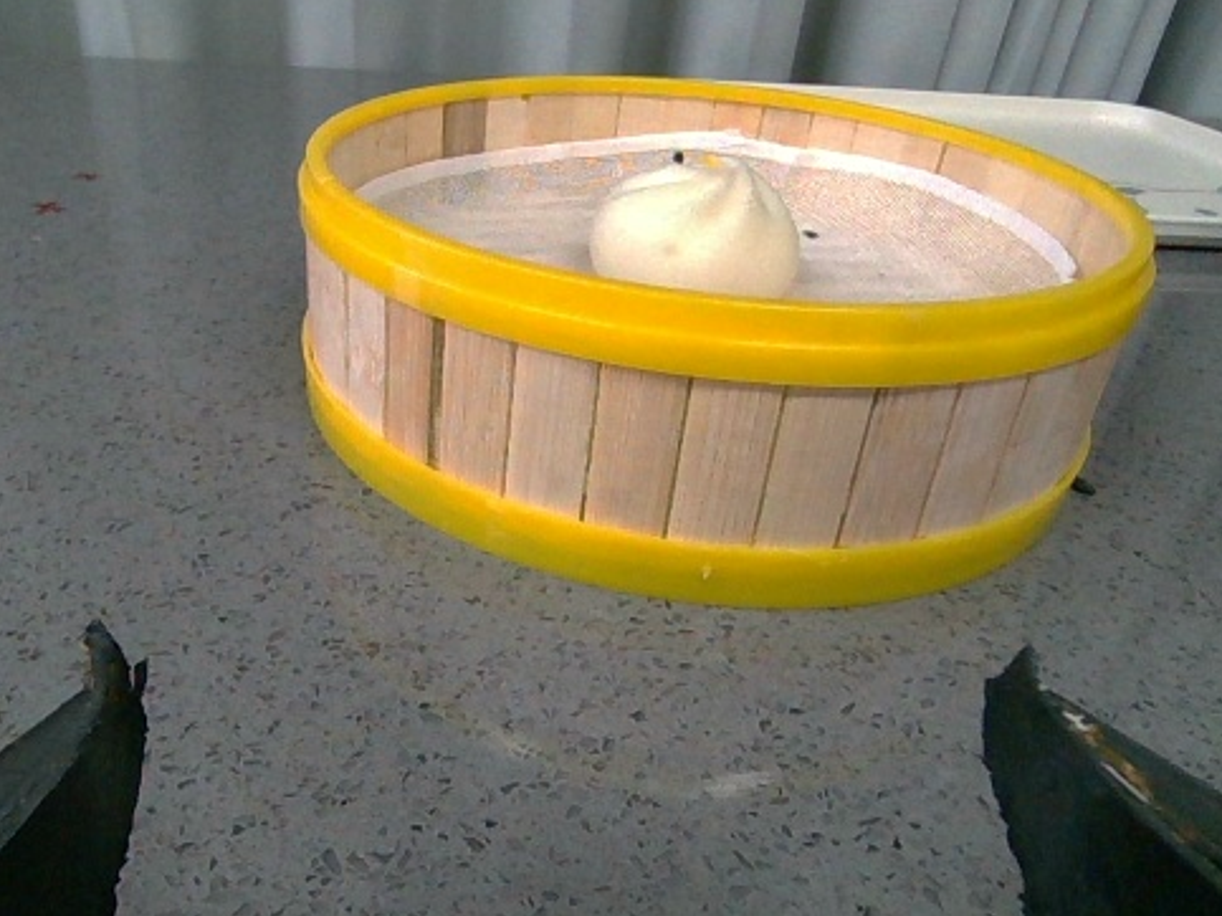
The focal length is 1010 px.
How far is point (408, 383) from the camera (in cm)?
22.1
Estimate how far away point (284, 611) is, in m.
0.207
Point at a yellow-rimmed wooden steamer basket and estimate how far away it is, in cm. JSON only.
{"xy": [717, 431], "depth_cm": 19.3}
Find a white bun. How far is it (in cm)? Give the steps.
Location: (697, 226)
Opposite edges: (601, 207), (801, 235)
Span in pixels = √((801 - 601)² + (235 - 207)²) = 202 px
Real span ≈ 5.5 cm
Depth = focal length × real span / span in pixels = 1010 × 5.5 / 202 = 27.5 cm
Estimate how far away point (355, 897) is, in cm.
15.2
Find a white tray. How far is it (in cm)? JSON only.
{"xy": [1175, 153], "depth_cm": 61.2}
